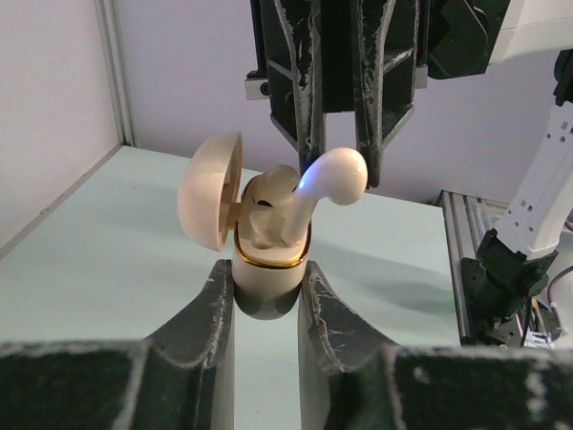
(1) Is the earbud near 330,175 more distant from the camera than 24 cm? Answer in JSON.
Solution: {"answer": false}
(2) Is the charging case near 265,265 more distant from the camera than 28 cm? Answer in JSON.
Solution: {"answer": false}
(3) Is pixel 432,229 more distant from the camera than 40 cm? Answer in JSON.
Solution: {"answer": true}
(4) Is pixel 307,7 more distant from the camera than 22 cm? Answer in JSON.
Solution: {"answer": false}
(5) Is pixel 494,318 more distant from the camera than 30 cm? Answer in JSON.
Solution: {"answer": true}
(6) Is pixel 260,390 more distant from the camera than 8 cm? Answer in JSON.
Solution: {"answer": true}
